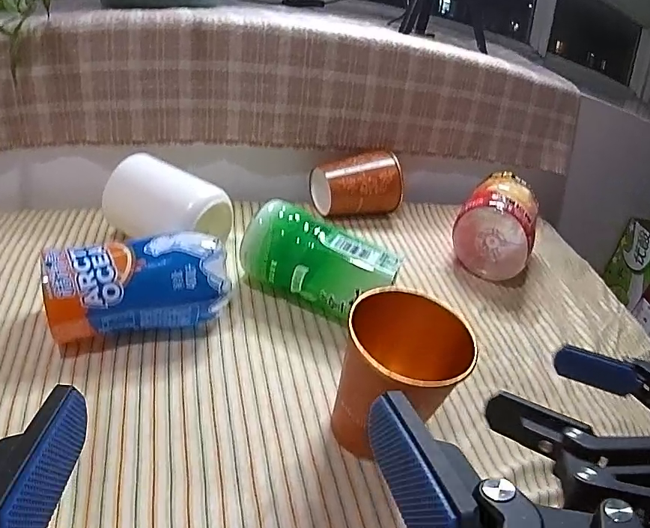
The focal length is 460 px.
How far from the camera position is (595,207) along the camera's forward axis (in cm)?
71.1

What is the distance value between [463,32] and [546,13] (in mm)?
376

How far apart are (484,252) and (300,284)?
20.3 cm

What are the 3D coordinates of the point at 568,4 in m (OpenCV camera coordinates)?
(0.918, -0.894, 1.275)

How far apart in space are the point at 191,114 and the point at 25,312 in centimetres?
24.7

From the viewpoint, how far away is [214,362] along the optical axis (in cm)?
29.4

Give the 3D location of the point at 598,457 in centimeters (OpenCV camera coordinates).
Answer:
(11.3, 7.3, 14.8)

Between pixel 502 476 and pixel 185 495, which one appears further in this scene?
pixel 502 476

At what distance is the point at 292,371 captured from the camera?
30.3 centimetres

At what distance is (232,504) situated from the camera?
0.708 ft

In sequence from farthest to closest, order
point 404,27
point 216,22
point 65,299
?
point 404,27 → point 216,22 → point 65,299

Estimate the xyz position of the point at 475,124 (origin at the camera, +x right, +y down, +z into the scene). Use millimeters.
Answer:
(192, -169, 532)

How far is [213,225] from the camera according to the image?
35.2cm

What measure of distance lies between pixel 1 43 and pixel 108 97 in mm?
121

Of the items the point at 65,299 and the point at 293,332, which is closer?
the point at 65,299

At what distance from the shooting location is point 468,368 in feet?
0.736

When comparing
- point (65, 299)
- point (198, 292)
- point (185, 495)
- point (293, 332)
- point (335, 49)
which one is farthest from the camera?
point (335, 49)

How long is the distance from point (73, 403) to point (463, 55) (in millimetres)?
527

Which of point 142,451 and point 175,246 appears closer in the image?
point 142,451

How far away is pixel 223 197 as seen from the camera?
1.161ft

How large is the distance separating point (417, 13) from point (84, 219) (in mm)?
449

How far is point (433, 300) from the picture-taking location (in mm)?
260

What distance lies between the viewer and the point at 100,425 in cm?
23.3
